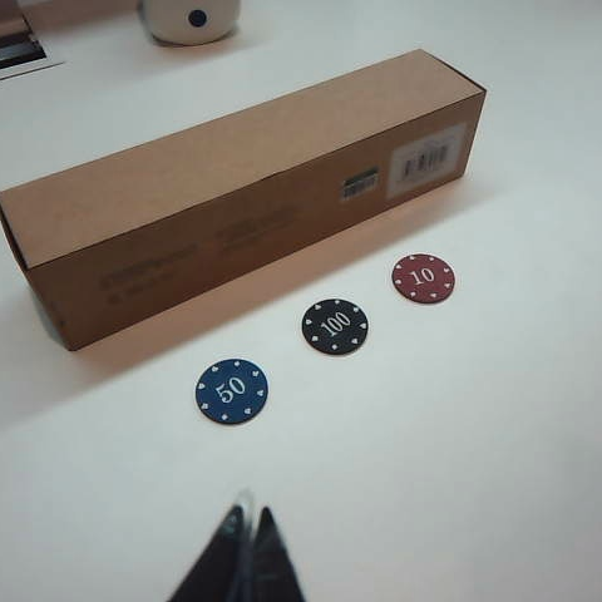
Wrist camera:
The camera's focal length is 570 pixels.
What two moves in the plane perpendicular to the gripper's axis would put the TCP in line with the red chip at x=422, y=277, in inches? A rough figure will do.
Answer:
3 right; 3 down
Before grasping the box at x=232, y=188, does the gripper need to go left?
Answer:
yes
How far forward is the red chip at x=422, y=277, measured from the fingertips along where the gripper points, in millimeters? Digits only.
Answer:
251
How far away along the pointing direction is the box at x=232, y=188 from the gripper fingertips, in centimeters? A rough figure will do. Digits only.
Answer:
23
